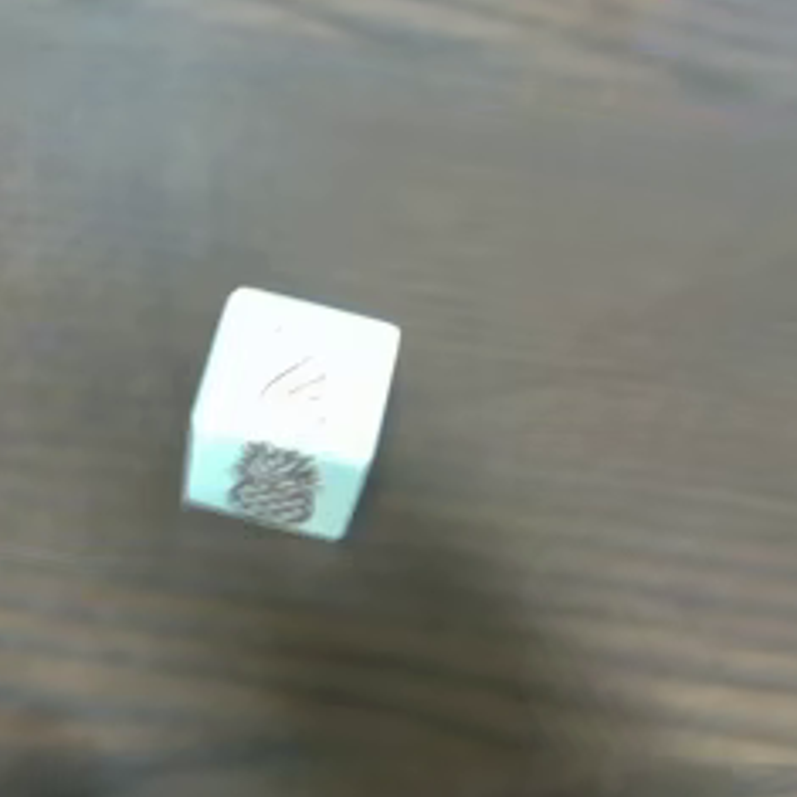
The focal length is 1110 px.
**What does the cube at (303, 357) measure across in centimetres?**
around 3.0cm

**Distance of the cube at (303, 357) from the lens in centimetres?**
around 18.7cm

